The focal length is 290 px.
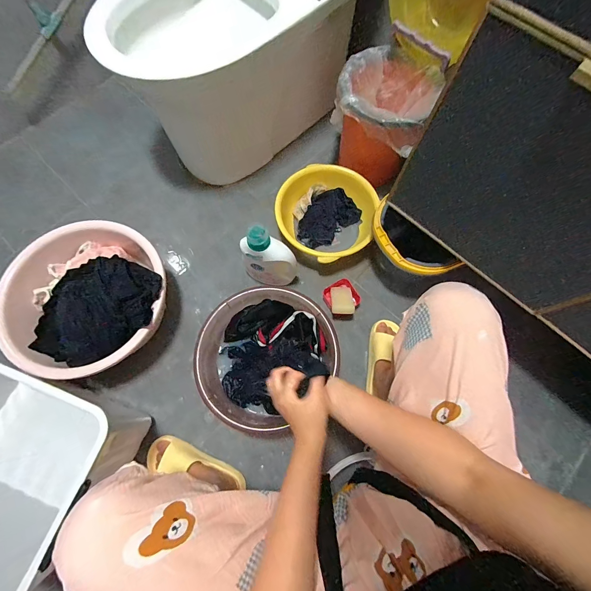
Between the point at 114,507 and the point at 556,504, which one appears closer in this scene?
the point at 556,504

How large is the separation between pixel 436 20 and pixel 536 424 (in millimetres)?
1016

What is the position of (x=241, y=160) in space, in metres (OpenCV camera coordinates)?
(-0.171, -0.425, 0.930)

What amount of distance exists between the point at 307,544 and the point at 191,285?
691 mm

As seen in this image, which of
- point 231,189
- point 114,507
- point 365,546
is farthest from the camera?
point 231,189

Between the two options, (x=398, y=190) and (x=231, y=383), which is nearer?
(x=398, y=190)

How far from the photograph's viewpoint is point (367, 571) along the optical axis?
0.346 m

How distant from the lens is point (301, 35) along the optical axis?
769 mm

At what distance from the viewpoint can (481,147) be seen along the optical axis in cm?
47.8

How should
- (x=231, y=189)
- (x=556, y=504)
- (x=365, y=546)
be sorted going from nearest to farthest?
(x=556, y=504), (x=365, y=546), (x=231, y=189)

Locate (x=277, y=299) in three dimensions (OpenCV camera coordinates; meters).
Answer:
(-0.047, 0.011, 0.757)

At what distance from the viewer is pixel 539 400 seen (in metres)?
0.723

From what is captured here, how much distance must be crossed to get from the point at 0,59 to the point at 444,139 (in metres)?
1.271

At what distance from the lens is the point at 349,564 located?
358 mm

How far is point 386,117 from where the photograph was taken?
69.5 cm

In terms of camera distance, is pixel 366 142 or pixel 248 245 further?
pixel 366 142

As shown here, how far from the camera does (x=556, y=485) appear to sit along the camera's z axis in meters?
0.713

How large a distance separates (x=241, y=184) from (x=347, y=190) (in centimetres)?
34.6

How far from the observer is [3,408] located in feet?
2.335

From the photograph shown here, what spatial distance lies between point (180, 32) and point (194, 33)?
1.23 inches

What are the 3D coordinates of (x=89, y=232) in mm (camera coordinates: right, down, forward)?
(-549, -169, 783)

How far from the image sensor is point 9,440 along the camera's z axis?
699 mm

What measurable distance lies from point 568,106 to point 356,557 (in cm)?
58.6
